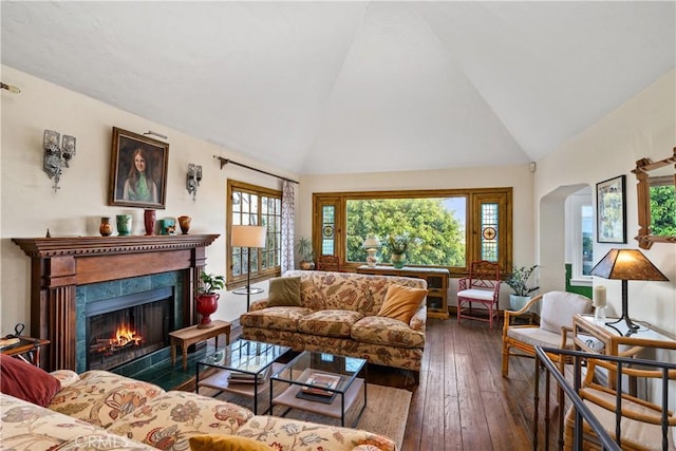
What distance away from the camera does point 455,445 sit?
2.12m

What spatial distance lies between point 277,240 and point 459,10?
4.35 meters

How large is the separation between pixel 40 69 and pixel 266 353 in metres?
2.78

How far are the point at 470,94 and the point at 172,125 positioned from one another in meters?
3.83

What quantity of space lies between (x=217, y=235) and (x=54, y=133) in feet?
6.09

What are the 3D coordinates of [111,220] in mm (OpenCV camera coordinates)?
(-2096, -49, 2938)

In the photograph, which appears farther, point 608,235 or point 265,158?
point 265,158

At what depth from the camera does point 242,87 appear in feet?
11.6

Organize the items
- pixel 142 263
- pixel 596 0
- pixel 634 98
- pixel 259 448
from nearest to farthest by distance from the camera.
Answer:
pixel 259 448 < pixel 596 0 < pixel 634 98 < pixel 142 263

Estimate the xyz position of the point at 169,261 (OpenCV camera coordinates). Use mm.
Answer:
(-1818, 387, 3426)

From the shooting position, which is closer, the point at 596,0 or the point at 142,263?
the point at 596,0

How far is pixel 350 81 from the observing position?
14.3 ft

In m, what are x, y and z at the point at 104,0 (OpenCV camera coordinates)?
(-1.58, -1.52, 2.14)

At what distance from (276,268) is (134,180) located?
3054mm

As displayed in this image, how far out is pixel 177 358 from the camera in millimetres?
3494

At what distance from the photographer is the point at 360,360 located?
2.68 m

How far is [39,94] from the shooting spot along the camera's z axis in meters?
2.39

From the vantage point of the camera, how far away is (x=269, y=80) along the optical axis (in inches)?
144

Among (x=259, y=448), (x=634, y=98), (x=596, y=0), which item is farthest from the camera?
(x=634, y=98)

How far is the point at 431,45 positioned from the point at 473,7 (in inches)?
40.1

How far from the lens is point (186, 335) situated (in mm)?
3254

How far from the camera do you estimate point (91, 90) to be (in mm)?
2684
